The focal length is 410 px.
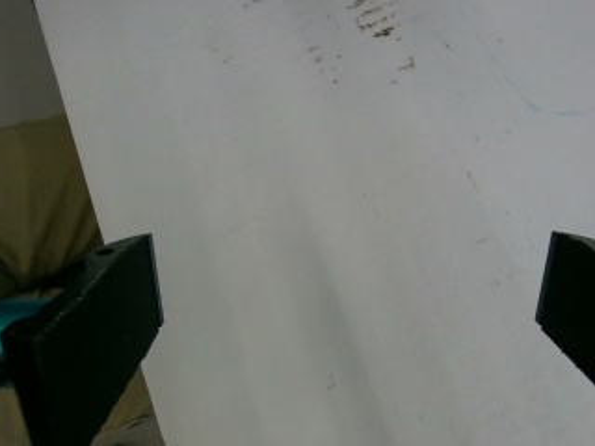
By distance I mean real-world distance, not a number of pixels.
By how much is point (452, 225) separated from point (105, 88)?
0.265m

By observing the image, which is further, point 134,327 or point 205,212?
point 205,212

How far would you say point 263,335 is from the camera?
0.242 m

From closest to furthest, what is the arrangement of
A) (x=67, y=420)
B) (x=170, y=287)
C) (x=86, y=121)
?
(x=67, y=420), (x=170, y=287), (x=86, y=121)

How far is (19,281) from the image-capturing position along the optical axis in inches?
17.79

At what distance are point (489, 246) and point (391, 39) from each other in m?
0.164

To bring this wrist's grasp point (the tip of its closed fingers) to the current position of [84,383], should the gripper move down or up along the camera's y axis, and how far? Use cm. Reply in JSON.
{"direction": "down", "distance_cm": 2.1}

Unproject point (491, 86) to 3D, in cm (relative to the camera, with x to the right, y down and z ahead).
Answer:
(13.6, -9.6, 27.9)

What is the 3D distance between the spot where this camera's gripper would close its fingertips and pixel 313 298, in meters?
0.140

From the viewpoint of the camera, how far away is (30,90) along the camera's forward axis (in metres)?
1.078

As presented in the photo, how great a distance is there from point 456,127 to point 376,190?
2.84 inches

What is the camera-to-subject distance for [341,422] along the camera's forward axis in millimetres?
226

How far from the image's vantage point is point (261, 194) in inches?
10.55

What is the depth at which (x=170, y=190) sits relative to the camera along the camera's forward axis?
0.273 meters

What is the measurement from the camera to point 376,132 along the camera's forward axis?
275 millimetres

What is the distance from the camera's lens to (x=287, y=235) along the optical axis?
259 millimetres

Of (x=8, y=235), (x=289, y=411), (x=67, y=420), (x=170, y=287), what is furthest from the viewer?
(x=8, y=235)

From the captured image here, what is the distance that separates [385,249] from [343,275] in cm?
3.1

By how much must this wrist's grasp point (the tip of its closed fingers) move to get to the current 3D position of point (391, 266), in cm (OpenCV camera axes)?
(4.7, 2.1, 13.7)

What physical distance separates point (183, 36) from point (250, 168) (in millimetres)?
124

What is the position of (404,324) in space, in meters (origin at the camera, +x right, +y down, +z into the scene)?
(0.064, 0.060, 0.239)

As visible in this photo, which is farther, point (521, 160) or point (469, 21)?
point (469, 21)

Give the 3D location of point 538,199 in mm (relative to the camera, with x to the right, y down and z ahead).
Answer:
(154, -15, 255)

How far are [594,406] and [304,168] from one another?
21.8 centimetres

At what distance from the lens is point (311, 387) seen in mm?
232

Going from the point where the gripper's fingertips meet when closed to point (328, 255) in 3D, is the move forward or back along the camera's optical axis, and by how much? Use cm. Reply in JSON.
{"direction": "forward", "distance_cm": 14.1}

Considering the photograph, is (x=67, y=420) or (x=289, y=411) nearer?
(x=67, y=420)
